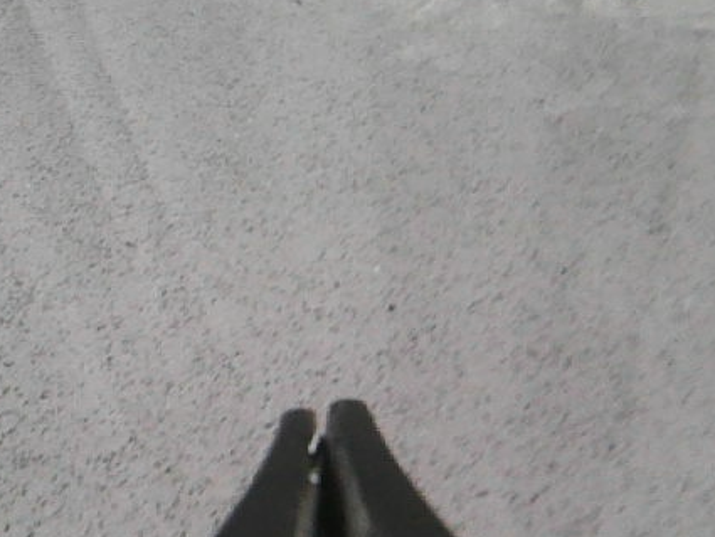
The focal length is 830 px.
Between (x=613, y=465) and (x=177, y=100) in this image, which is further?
(x=177, y=100)

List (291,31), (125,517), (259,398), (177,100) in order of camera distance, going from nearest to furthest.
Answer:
1. (125,517)
2. (259,398)
3. (177,100)
4. (291,31)

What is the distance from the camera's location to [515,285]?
34.3 cm

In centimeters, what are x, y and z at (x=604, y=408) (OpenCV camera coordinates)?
(8.6, 4.8, 29.5)

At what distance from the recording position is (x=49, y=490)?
11.01 inches

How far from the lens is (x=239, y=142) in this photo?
0.43 m

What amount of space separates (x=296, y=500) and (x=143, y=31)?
1.656ft

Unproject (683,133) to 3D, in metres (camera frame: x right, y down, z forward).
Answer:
(0.160, -0.067, 0.416)

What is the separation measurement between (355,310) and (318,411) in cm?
5.2

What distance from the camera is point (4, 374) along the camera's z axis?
1.048 ft

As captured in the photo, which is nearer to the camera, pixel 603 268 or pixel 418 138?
pixel 603 268

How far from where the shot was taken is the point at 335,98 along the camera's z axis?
1.513ft

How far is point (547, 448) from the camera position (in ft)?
0.93

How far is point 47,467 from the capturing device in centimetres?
28.7

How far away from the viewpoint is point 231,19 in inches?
21.43

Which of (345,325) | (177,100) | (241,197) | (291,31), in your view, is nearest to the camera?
(345,325)

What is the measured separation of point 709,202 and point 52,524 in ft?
0.97

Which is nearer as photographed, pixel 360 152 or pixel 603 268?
pixel 603 268

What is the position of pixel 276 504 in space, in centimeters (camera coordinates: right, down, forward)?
(-0.8, 2.4, 8.6)

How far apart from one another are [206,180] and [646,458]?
0.24 meters

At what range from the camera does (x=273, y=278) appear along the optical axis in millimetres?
353

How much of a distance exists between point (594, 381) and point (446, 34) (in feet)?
0.91

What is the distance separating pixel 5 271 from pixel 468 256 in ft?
0.67
